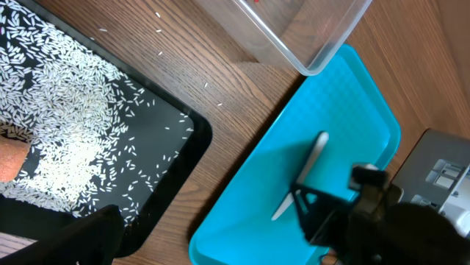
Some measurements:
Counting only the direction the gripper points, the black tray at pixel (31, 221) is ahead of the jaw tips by 10.1 centimeters.
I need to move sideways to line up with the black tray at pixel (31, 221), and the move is 20.2 centimeters to the left.
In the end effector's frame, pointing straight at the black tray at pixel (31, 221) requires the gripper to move down.
